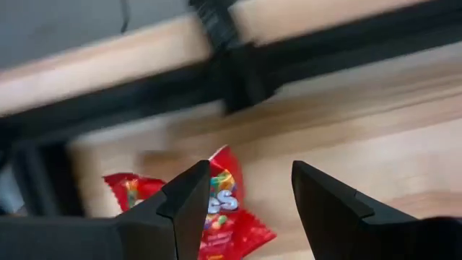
<question>How far must the end effector move forward until its tips are level with the black frame rail? Roughly is fine.</question>
<answer>12mm</answer>
<question>With depth held fixed, what translation aligns the gripper with the black frame rail? Roughly is fine.</question>
<answer>69mm right, 63mm up</answer>
